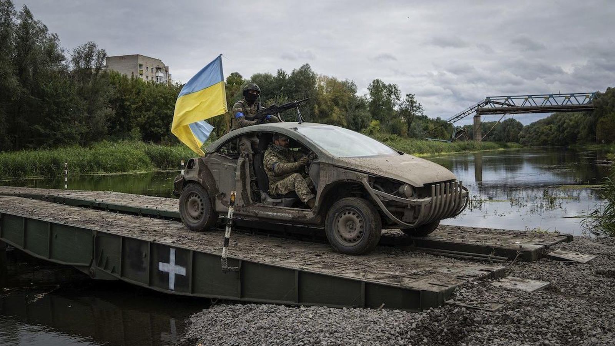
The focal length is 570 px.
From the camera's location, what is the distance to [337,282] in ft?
21.7

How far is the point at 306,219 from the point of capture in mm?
8125

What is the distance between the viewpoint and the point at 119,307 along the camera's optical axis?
31.1 ft

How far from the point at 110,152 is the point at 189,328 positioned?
3363cm

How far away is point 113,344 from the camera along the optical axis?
768 cm

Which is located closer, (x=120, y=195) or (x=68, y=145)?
(x=120, y=195)

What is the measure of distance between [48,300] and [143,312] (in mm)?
2278

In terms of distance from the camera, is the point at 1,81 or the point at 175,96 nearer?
the point at 1,81

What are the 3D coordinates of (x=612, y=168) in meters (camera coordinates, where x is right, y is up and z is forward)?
(8.30, 0.12, 15.56)

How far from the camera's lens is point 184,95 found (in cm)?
1334

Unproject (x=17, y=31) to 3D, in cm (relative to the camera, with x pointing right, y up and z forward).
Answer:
(-2430, 1185, 4791)

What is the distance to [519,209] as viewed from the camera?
1809cm

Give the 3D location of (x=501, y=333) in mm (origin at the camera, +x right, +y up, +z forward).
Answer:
(1749, -1453, 5172)

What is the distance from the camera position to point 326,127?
30.0 feet

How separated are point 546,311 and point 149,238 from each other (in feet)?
20.3

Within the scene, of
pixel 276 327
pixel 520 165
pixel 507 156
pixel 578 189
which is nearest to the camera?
pixel 276 327

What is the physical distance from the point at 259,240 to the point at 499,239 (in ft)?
12.6

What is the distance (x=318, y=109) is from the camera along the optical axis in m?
68.9

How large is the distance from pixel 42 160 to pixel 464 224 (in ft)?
87.6

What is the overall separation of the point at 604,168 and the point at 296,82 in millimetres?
38561

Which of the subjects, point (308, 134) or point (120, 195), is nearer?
point (308, 134)

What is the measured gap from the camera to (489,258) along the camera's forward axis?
26.0ft

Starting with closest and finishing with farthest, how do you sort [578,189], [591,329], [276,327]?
[591,329]
[276,327]
[578,189]
